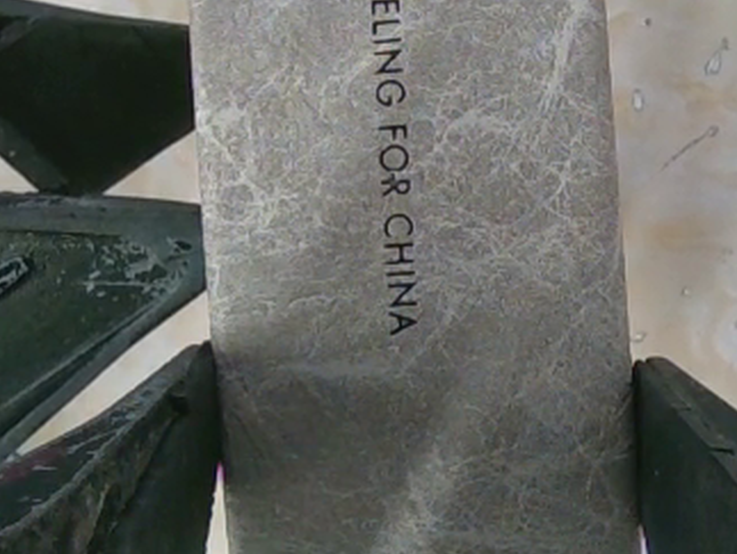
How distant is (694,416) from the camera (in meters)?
0.11

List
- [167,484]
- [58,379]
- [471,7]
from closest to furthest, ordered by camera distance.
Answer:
[167,484] → [471,7] → [58,379]

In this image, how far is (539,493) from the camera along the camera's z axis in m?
0.13

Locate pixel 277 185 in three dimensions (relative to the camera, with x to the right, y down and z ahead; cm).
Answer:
(-1.3, -1.4, 13.7)

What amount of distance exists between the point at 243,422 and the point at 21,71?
0.478ft

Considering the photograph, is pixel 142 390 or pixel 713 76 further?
pixel 713 76

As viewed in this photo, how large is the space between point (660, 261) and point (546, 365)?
0.13m

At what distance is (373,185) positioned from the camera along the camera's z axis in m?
0.13

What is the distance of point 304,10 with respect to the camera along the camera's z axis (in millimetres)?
135

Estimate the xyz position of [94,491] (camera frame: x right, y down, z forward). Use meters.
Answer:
(-0.027, 0.021, 0.092)

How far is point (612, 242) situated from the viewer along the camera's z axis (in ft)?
0.43

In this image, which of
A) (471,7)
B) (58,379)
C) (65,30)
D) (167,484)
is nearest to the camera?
(167,484)

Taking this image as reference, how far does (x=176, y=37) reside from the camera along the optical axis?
23.7 cm

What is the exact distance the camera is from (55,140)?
0.25 meters

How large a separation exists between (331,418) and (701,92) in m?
0.16

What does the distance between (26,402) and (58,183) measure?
0.10m

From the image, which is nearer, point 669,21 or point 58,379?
point 58,379

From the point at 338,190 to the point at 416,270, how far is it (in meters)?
0.02

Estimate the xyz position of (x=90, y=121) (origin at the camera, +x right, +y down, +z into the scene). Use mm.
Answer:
(-74, -42, 248)

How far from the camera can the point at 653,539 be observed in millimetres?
126

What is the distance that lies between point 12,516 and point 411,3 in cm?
8.7

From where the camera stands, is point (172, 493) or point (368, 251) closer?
point (172, 493)

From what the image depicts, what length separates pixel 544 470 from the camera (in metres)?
0.13
